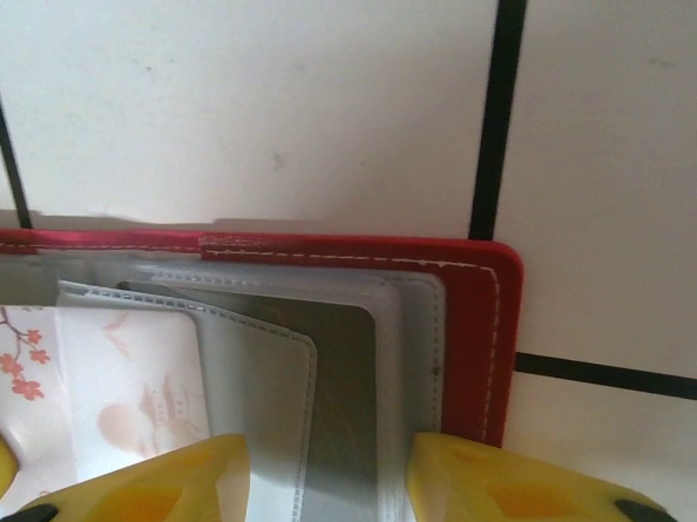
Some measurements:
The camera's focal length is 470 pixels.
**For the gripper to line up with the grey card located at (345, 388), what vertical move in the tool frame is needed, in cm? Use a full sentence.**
In the tool frame, the up-or-down offset from the tool line to the grey card located at (345, 388) is 2 centimeters up.

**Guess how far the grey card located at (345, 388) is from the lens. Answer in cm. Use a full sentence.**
The image puts the grey card located at (345, 388) at a depth of 8 centimeters.

